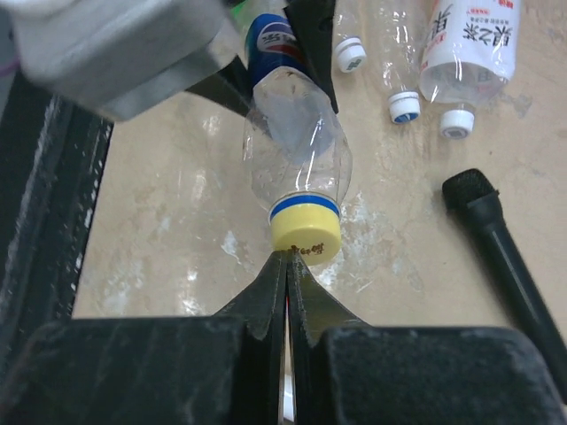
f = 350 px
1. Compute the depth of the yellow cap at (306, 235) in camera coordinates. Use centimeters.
It's about 13.8 centimeters away.
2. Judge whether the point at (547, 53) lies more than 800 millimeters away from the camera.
No.
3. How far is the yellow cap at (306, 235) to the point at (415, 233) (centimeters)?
About 25.5 centimeters apart.
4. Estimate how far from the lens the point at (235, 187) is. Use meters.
0.362 meters from the camera.
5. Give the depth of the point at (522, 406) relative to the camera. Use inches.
It's roughly 1.1 inches from the lens.
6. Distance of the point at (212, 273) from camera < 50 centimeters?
Yes.
